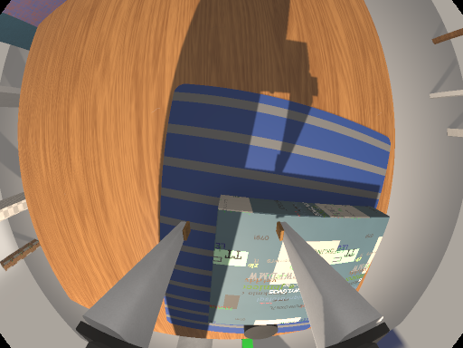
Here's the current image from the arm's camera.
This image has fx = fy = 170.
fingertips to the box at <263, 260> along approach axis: 7 millimetres
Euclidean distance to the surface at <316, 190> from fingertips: 110 millimetres
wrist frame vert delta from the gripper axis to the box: Down 44 millimetres
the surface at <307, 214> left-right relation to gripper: Right
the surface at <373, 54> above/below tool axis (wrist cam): Up 207 millimetres
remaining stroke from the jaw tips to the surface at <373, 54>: 64 millimetres
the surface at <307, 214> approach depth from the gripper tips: 14 millimetres
